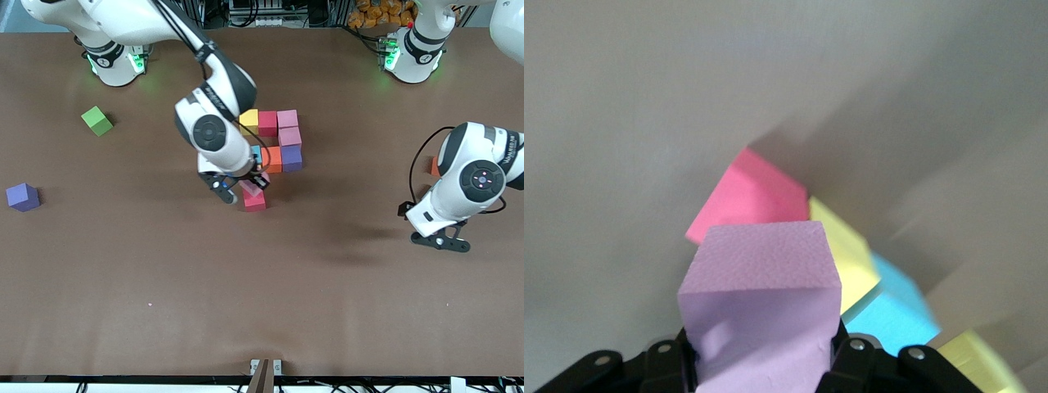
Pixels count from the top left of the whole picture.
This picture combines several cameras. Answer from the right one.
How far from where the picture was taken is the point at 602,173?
0.261 meters

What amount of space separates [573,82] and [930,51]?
26.2 centimetres

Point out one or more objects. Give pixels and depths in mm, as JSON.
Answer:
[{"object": "pale pink block", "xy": [761, 304], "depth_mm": 113}]

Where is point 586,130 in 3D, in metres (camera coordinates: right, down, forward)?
(-0.160, -0.053, 0.249)

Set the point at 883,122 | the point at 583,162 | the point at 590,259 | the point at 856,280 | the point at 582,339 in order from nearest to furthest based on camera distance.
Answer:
1. the point at 856,280
2. the point at 883,122
3. the point at 583,162
4. the point at 590,259
5. the point at 582,339

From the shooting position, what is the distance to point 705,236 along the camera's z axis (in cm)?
14.8

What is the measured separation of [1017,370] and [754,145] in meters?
0.343

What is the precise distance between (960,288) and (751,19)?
28.4 centimetres

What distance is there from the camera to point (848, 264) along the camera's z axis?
212mm

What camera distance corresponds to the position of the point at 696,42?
0.733ft

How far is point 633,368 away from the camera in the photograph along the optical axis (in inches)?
4.23

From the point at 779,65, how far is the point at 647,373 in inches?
7.91

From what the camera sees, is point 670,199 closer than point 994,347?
Yes

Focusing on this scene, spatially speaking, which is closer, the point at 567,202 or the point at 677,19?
the point at 677,19

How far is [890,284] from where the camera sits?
0.246m

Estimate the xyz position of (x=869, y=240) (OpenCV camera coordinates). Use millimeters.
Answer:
(70, 37, 272)

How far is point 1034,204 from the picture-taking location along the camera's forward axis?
0.835ft

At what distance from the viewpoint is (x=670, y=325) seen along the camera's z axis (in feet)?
1.040
